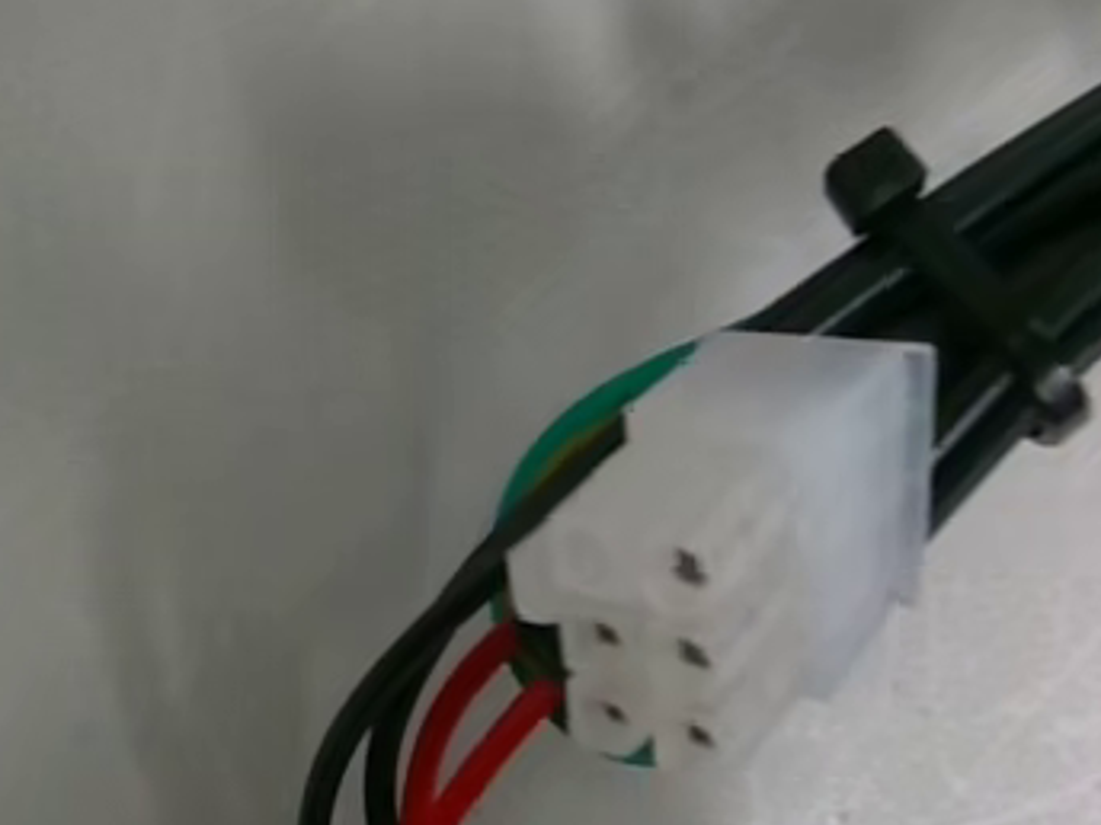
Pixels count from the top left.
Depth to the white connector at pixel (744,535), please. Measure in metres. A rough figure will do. 0.05 meters
